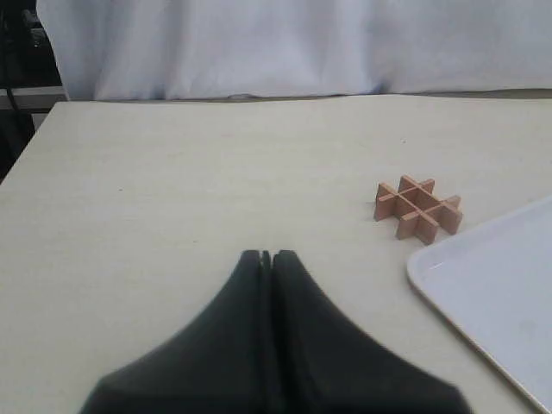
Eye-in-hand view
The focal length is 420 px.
Measure the spot at pixel (82, 287) to the spot at pixel (15, 47), straight line. Measure in centimeters. Number only.
Answer:
50.0
Looking at this photo, is the spot at pixel (363, 121) farther from the camera than the spot at pixel (373, 178)? Return a boolean.
Answer:
True
Could you estimate how far the spot at pixel (15, 47) is from the camera? Measure in centimeters. Number only.
Answer:
67.2
Can you measure the spot at pixel (91, 385) to the spot at pixel (98, 146)? Measure in centimeters. Number only.
Answer:
34.1
How far into the scene is the spot at pixel (473, 389), counting from the camera? Measure in centimeters. Number only.
Answer:
27.6
